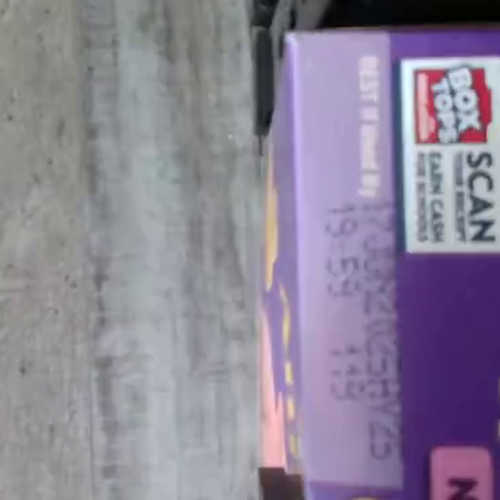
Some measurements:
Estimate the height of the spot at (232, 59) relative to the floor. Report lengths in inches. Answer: About 0.0 inches.
